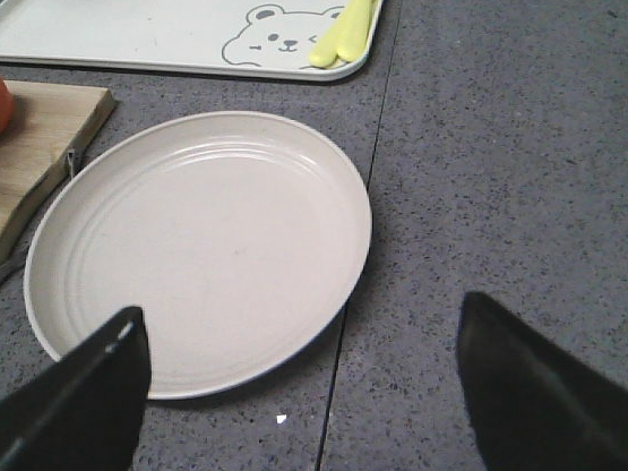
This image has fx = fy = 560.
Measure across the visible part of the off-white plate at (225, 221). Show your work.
True size ≈ 19.2 cm
Edges: (36, 335), (358, 174)
Apparent size = √((358 - 36)² + (335 - 174)²) = 360 px
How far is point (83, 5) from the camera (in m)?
0.558
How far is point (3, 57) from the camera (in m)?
0.497
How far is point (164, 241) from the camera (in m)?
0.347
